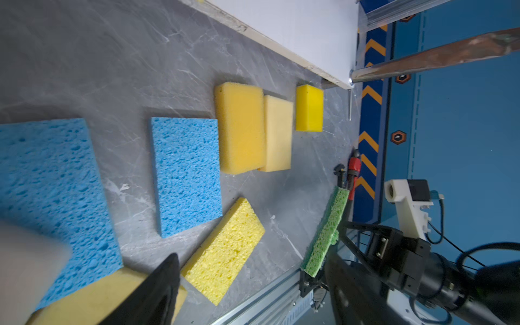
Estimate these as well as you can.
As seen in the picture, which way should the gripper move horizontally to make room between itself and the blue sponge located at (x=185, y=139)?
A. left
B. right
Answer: B
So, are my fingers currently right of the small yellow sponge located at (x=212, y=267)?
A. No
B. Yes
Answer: B
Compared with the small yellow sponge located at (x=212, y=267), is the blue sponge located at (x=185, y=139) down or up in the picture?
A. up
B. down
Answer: A
